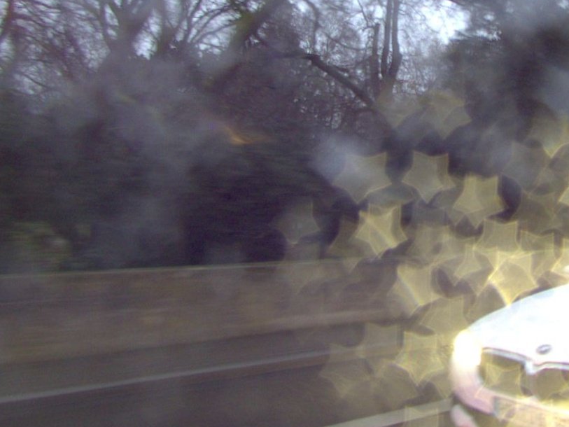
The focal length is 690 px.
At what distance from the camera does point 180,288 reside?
7297mm

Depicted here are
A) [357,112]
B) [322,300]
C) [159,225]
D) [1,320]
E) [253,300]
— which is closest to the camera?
[1,320]

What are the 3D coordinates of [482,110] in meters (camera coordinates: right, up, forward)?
(3.39, 1.68, 11.53)

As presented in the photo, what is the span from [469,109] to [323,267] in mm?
5000

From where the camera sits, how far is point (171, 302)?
7.23 meters

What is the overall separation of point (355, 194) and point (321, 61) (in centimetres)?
1182

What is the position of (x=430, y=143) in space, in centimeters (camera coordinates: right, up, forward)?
(265, 121, 1233)

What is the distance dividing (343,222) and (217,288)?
2.92 m

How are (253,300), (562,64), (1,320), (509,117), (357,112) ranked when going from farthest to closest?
(357,112), (562,64), (509,117), (253,300), (1,320)

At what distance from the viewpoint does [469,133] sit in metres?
11.9

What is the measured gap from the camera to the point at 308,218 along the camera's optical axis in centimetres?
960

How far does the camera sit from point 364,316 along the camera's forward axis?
28.2 ft

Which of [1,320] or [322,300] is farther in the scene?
[322,300]

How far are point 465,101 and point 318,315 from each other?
6408 millimetres

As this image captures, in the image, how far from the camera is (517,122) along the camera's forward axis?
1215 centimetres

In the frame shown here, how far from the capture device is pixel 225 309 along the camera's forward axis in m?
7.53

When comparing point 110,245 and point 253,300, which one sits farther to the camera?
point 110,245

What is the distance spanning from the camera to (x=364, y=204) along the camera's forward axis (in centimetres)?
1000

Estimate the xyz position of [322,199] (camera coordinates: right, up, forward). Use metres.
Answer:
(0.57, 0.19, 9.96)

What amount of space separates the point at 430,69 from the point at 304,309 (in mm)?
6123

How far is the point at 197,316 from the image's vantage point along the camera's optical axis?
7391 mm

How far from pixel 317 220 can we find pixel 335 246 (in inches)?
21.1

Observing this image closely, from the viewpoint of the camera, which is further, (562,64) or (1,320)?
(562,64)
